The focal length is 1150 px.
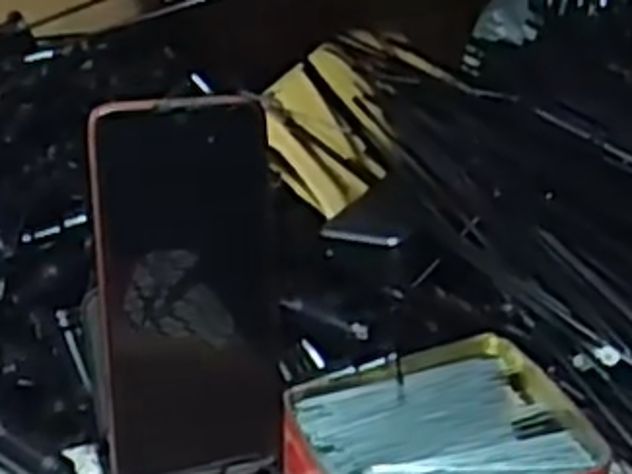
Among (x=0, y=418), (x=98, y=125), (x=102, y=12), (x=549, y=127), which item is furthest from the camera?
(x=102, y=12)

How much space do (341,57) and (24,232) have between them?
254 millimetres

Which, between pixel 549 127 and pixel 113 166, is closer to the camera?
pixel 113 166

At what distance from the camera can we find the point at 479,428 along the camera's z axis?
1.754 feet

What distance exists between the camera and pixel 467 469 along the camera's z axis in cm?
51.3

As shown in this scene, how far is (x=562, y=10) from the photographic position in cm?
76.0

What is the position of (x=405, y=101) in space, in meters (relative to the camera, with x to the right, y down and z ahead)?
(0.054, -0.081, 0.687)

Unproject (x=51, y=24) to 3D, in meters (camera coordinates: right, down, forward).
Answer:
(-0.166, -0.134, 0.716)

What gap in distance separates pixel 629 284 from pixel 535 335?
2.03 inches

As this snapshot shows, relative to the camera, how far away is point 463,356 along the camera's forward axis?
0.56 m

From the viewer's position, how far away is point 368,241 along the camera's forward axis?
24.13 inches

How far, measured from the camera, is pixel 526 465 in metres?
0.52

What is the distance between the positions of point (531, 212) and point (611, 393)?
0.11m

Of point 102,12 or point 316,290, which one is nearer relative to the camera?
point 316,290

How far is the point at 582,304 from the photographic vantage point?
1.846 feet

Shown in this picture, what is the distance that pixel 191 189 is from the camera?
19.86 inches

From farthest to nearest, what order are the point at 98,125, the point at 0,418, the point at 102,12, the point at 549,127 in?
the point at 102,12 > the point at 549,127 > the point at 0,418 > the point at 98,125

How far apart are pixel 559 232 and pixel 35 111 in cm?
29.2

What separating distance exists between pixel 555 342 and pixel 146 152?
0.22 m

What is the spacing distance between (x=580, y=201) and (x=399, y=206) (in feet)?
0.32

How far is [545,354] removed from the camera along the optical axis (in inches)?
21.81

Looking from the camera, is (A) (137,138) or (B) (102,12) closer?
(A) (137,138)

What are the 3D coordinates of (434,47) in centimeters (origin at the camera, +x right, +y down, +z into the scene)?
(8.5, -13.7, 82.5)
